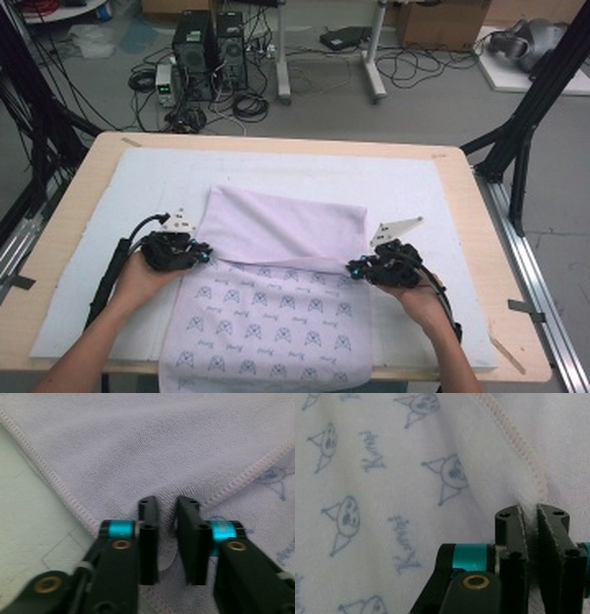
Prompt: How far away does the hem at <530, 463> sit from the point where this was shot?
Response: 133 millimetres

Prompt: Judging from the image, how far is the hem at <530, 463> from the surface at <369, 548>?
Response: 81 millimetres

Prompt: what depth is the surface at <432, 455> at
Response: 171 millimetres

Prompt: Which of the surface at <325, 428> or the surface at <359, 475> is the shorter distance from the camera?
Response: the surface at <359, 475>

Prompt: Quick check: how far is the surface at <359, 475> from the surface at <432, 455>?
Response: 39 millimetres

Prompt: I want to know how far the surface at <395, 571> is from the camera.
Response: 132 millimetres

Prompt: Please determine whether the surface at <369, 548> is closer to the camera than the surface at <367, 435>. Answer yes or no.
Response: yes

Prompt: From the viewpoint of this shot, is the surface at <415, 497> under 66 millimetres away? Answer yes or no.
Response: no

